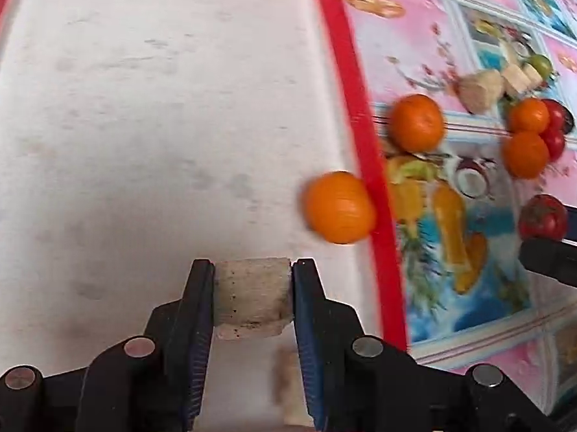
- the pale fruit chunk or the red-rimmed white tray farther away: The red-rimmed white tray.
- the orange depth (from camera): 17 cm.
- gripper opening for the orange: 3 cm.
